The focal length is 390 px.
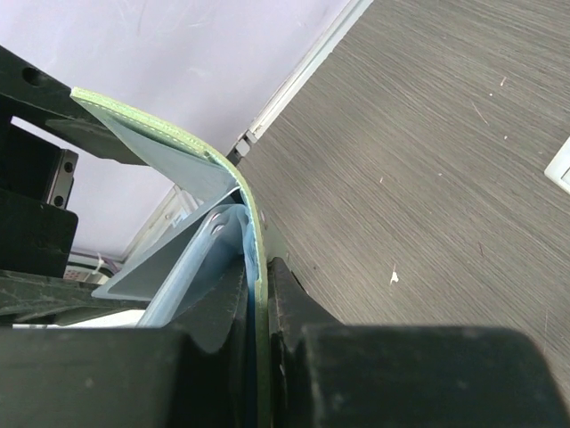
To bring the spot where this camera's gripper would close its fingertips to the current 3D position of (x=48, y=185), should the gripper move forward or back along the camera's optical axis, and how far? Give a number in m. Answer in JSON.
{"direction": "forward", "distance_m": 0.050}

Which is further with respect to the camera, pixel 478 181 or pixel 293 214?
pixel 293 214

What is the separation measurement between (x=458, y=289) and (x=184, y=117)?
49.1 centimetres

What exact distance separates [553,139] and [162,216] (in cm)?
60.8

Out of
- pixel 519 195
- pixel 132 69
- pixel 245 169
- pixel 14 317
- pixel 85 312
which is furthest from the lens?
pixel 245 169

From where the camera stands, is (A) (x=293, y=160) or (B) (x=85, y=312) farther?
(A) (x=293, y=160)

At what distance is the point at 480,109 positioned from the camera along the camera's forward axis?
44.0 cm

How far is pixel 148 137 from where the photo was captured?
13.1 centimetres

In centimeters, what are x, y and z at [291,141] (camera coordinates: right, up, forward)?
(0.9, 11.1, 59.1)

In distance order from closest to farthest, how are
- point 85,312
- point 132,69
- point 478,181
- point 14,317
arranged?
point 14,317
point 85,312
point 478,181
point 132,69

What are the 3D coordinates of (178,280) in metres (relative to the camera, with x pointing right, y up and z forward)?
(-0.031, -0.019, 0.110)

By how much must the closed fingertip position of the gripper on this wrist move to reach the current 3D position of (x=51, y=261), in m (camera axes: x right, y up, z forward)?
(-0.109, -0.005, 0.042)

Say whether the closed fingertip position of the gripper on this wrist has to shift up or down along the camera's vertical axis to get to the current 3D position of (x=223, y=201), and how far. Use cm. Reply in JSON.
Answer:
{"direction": "up", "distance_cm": 2.4}

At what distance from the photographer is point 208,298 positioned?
0.324 feet

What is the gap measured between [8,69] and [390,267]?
398 mm

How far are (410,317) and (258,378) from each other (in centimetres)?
36.8

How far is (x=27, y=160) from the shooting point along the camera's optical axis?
0.624ft

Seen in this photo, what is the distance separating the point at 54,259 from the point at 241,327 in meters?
0.149

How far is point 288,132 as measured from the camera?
601 mm

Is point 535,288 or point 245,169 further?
point 245,169

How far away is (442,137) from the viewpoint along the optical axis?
456mm

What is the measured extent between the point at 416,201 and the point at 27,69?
397 mm

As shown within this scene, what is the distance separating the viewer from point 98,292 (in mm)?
155

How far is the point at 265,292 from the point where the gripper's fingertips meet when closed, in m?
0.045

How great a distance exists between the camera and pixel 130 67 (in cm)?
54.8

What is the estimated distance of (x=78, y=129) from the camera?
170 mm

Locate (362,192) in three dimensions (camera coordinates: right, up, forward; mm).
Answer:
(98, 28, 498)
